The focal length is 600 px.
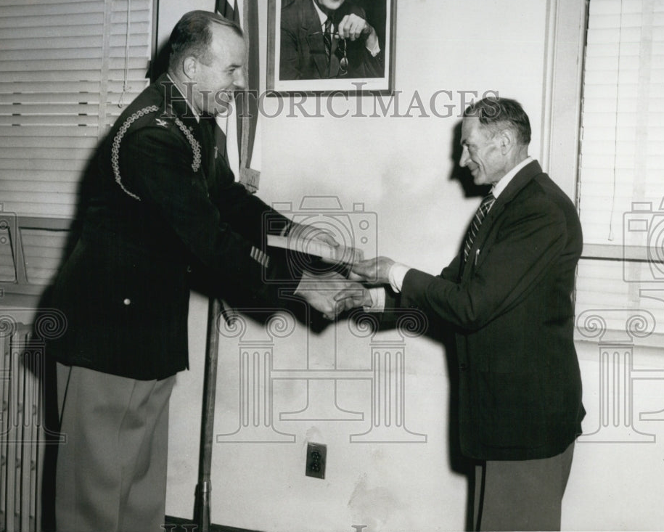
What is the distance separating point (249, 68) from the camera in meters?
1.83

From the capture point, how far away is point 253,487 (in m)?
2.00

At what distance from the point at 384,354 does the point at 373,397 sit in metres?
0.14

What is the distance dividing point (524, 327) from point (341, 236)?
1.98ft

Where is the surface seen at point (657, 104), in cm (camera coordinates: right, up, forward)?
(98, 49, 182)

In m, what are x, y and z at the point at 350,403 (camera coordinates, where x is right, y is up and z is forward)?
(0.06, -0.44, 1.93)

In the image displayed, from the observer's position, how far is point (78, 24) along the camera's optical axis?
185 cm

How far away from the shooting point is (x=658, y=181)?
1842mm

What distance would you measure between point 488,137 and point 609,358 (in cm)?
78

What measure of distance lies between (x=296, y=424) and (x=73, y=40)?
1.41 metres

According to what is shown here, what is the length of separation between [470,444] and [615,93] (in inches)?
44.4

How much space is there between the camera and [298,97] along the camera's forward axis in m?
1.86

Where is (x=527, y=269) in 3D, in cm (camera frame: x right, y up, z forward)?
(55, -1, 169)

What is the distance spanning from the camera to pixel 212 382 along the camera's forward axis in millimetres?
1945

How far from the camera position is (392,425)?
1925mm

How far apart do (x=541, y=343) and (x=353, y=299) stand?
57 centimetres

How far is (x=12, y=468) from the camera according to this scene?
1956 mm

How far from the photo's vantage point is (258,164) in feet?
6.25
